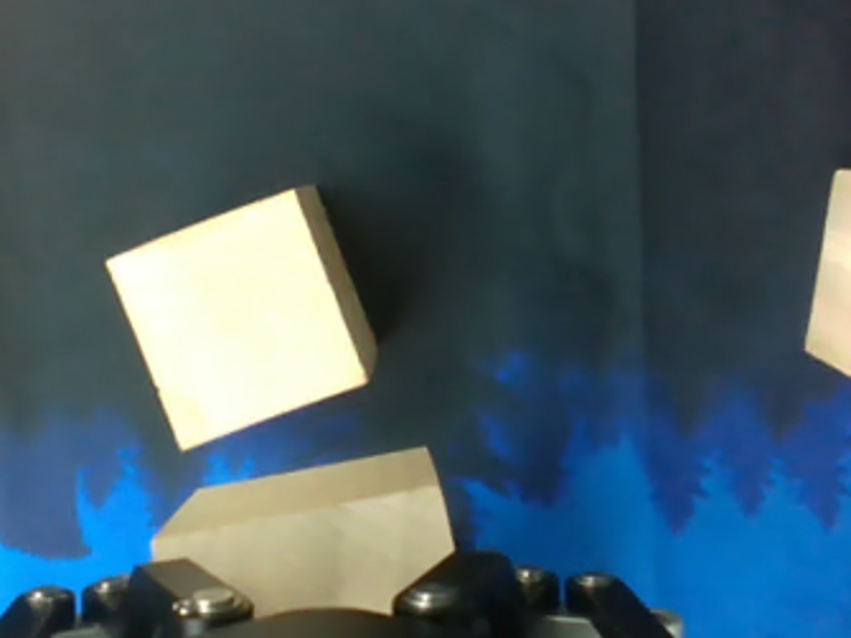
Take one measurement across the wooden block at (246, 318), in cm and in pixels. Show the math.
Physical size ≈ 5.9 cm
Opposite edges: (208, 219), (283, 414)
Size in the image = sqrt((283 - 208)^2 + (414 - 219)^2) = 209 px
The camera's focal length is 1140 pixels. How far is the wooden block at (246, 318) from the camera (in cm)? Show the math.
Depth = focal length * physical size / size in the image = 1140 * 5.9 / 209 = 32.2 cm
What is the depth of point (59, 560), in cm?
39.4
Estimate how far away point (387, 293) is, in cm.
37.8
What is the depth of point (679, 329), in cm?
37.1
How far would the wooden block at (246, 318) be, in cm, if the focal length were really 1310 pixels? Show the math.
Depth = focal length * physical size / size in the image = 1310 * 5.9 / 209 = 37.0 cm
